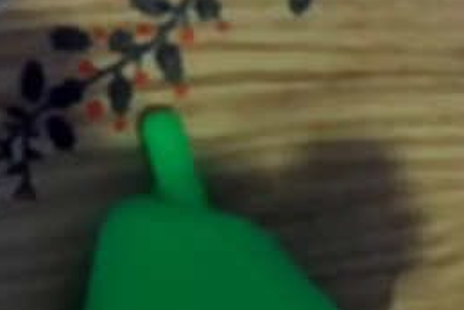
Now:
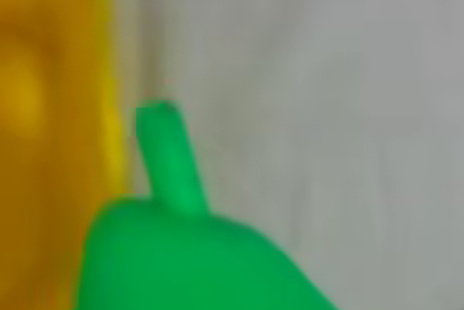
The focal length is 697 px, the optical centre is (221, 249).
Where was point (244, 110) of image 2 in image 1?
out of view
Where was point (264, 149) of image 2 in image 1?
out of view
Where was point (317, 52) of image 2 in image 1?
out of view
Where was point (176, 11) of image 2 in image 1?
out of view
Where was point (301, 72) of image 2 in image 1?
out of view
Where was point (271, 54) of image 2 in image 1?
out of view
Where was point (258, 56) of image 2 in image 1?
out of view
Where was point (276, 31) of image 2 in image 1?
out of view
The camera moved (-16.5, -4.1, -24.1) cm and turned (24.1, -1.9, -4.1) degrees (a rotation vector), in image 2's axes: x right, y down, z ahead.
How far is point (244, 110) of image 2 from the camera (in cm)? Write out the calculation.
Match in image 1: out of view, so can't triangulate
Depth by eye ~ 36.8 cm
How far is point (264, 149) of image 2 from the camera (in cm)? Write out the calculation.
Match in image 1: out of view, so can't triangulate
Depth by eye ~ 37.0 cm
